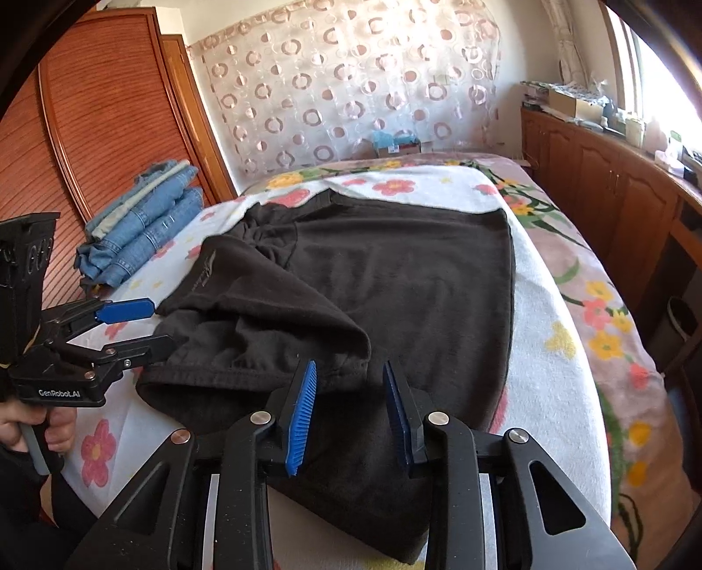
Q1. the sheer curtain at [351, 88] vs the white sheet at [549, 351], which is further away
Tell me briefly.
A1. The sheer curtain is farther.

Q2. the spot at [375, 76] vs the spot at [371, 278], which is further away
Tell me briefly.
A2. The spot at [375, 76] is farther.

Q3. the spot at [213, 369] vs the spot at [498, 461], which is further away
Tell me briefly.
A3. The spot at [213, 369] is farther.

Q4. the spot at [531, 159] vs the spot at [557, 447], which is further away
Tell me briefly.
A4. The spot at [531, 159] is farther.

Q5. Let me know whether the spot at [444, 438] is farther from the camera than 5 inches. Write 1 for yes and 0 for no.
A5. 0

